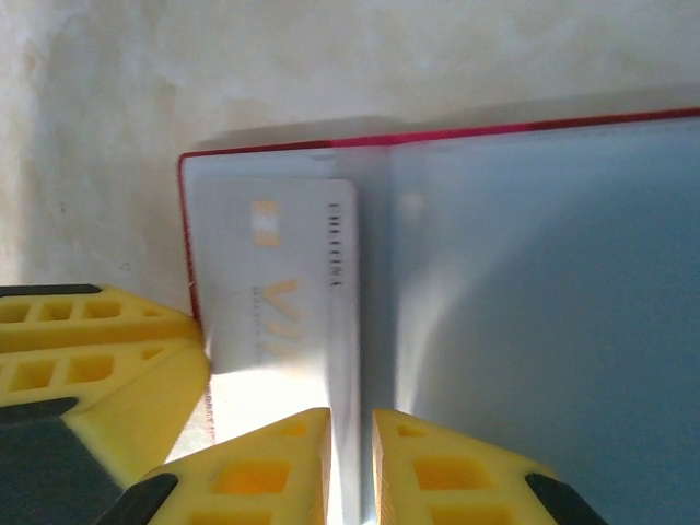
For this image, determine the depth of the spot at pixel column 439, row 96. I need it in cm. Tell me briefly.
=> Depth: 8.6 centimetres.
Find the distance between the spot at pixel column 622, row 400 and the camera. I need it in cm. Tell me briefly.
=> It's roughly 7.4 centimetres from the lens.
What is the true 3D distance from the spot at pixel column 439, row 96 to the spot at pixel column 622, row 400 in cm? Tell me briefly.
=> Best guess: 6.6 centimetres.
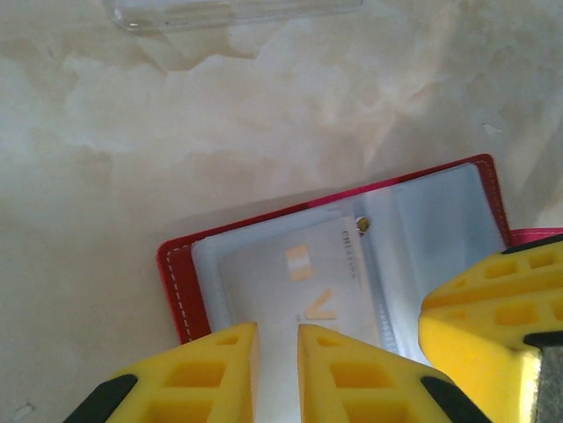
For this image, determine the depth of the spot at pixel column 489, row 93. I need it in cm. Tell me briefly.
=> Depth: 18.7 centimetres.
Find the distance between the spot at pixel column 486, row 111 and the camera. I need it in cm. Tell me briefly.
=> It's roughly 18.5 centimetres from the lens.
What is the true 3D distance from the spot at pixel column 262, row 285 to the spot at pixel column 266, row 243 in cm? Tell me briefly.
=> Best guess: 1.4 centimetres.
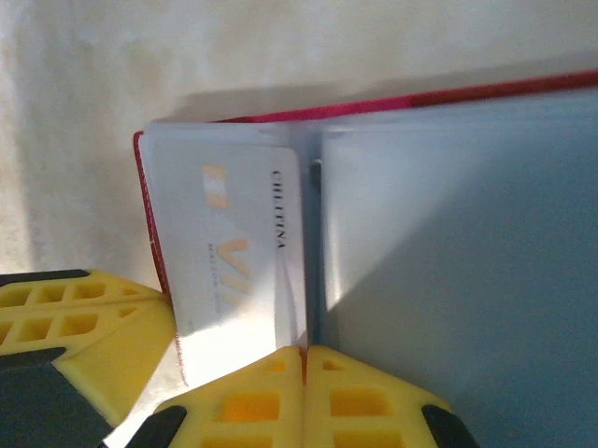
For this image, determine the depth of the spot at pixel column 443, row 301. I need it in cm. Tell me briefly.
=> Depth: 7.4 centimetres.
Find the distance between the spot at pixel column 497, row 322 and the camera. I need it in cm. Tell me briefly.
=> It's roughly 6.8 centimetres from the lens.
What is the true 3D distance from the spot at pixel column 365, row 255 to the spot at pixel column 58, row 364 in cm? Tell me briefly.
=> Best guess: 9.0 centimetres.
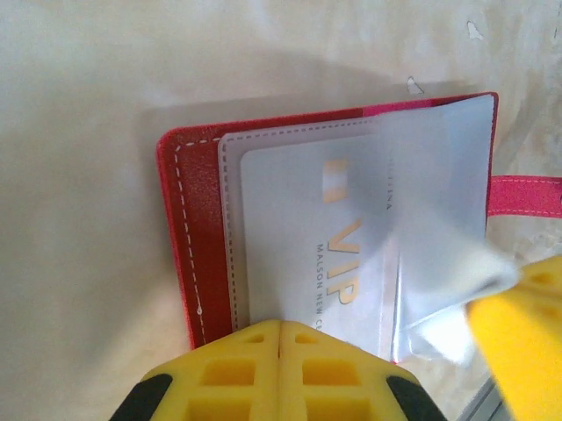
For this image, determine the depth of the spot at pixel column 156, row 15. I need it in cm. Tell me briefly.
=> Depth: 6.8 centimetres.
Find the distance between the spot at pixel column 142, row 36 and the camera. I need it in cm. Tell me briefly.
=> It's roughly 6.7 centimetres from the lens.
What is the true 3D distance from the spot at pixel column 389, row 134 to the spot at pixel column 439, row 76 in cm? Tell me briefly.
=> Best guess: 5.0 centimetres.
